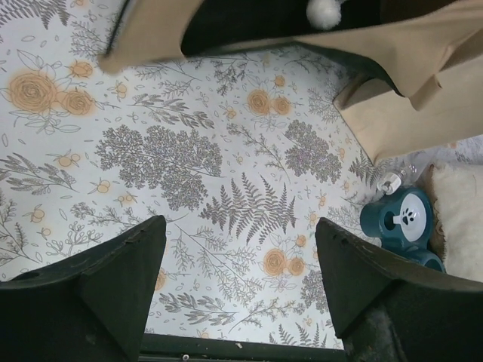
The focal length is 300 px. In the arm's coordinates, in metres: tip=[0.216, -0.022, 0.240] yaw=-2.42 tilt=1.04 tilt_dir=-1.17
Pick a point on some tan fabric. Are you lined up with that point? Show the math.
Tan fabric: pixel (413, 48)
Spot straight below the gripper: (149, 214)
Error right in the image: about 0.229 m
Error up in the image: about 0.179 m
Image right, in the arm's axes = (cos(yaw), sin(yaw)) = (cos(-2.42), sin(-2.42)) = (-0.751, -0.661)
Image up, in the arm's axes = (-sin(yaw), cos(yaw)) = (0.661, -0.751)
Move = error right * image right + error up * image up = 0.229 * (-0.751, -0.661) + 0.179 * (0.661, -0.751) = (-0.054, -0.286) m
Goal = tip + move = (0.216, -0.022) + (-0.054, -0.286) = (0.162, -0.308) m
Length of the move = sqrt((-0.054)^2 + (-0.286)^2) = 0.291 m
Lined up (within 0.02 m)? 0.291 >= 0.02, so no
